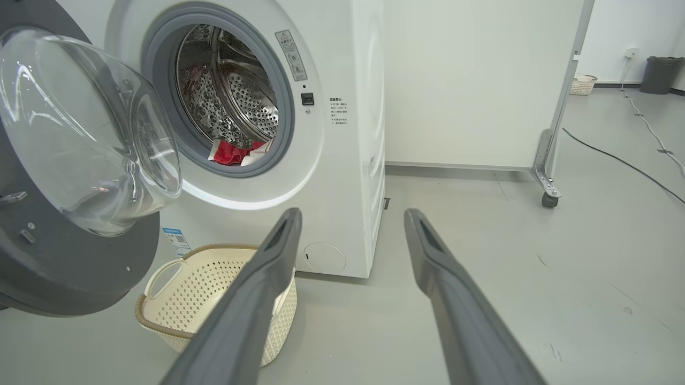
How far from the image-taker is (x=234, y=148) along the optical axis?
63.4 cm

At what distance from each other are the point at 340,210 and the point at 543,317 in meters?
0.507

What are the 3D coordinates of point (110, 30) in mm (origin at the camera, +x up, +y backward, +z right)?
(334, -474, -429)

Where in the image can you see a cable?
(631, 166)

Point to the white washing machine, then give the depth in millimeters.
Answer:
[342, 160], 499 millimeters

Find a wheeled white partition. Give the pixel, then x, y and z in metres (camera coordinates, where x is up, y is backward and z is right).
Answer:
(545,187), at (0.083, -0.926, 0.710)

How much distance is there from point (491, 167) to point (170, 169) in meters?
1.065

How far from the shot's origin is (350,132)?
0.467 metres

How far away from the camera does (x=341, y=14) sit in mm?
374

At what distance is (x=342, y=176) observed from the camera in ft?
1.704

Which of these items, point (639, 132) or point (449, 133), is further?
point (639, 132)

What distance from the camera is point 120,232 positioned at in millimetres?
376

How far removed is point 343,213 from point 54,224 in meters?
0.427

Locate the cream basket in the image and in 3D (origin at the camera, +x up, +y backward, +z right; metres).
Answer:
(160, 326), at (-0.198, -0.450, -0.312)

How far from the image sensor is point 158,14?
45.0cm

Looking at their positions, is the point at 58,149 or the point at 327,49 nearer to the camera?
the point at 58,149

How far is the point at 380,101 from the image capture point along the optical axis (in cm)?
70.3

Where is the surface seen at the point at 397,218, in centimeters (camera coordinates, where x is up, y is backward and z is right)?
(-2.3, -93.2, 19.2)

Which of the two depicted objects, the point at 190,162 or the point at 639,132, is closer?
the point at 190,162

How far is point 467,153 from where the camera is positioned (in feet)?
3.379

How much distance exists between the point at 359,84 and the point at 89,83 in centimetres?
36.8
